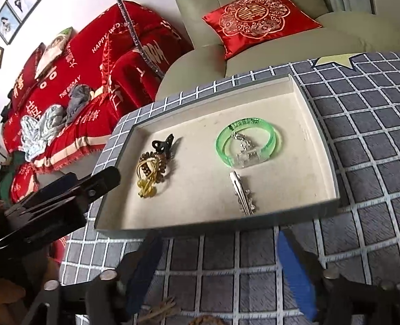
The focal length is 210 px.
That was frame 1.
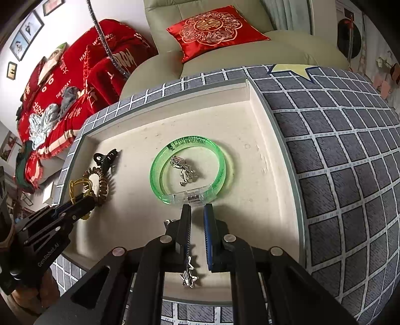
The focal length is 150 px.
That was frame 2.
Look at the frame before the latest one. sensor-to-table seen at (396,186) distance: 0.138 m
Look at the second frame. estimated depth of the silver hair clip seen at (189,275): 0.106 m
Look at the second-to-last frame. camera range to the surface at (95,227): 0.250 m
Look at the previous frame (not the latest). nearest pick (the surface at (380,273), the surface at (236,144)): The surface at (380,273)
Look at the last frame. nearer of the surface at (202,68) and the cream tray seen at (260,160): The cream tray seen at (260,160)
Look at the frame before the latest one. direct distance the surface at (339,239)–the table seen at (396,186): 0.084 m
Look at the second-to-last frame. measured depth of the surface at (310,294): 0.060 m
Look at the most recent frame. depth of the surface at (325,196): 0.101 m
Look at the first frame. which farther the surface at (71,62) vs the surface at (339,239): The surface at (71,62)
